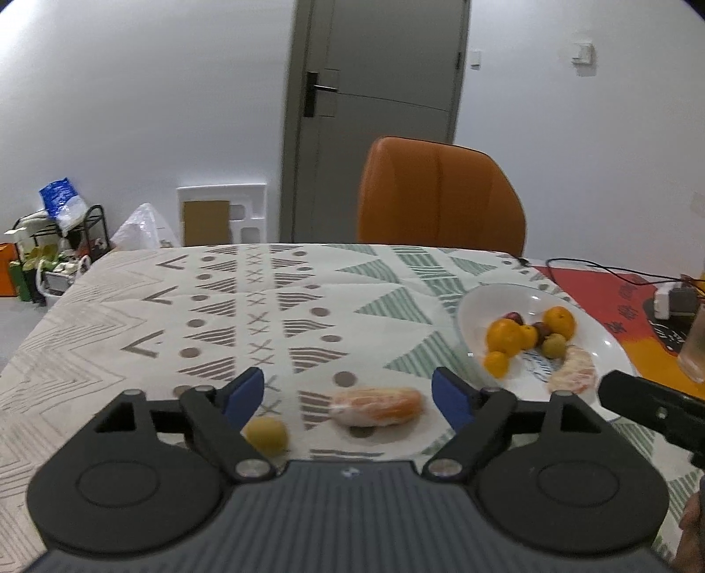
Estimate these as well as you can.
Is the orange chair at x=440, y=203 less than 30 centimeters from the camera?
no
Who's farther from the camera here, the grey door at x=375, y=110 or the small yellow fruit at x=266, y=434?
grey door
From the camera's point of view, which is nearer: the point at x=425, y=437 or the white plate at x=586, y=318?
point at x=425, y=437
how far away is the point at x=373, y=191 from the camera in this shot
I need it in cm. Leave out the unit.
64.1
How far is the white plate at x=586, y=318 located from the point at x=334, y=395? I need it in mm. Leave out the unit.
304
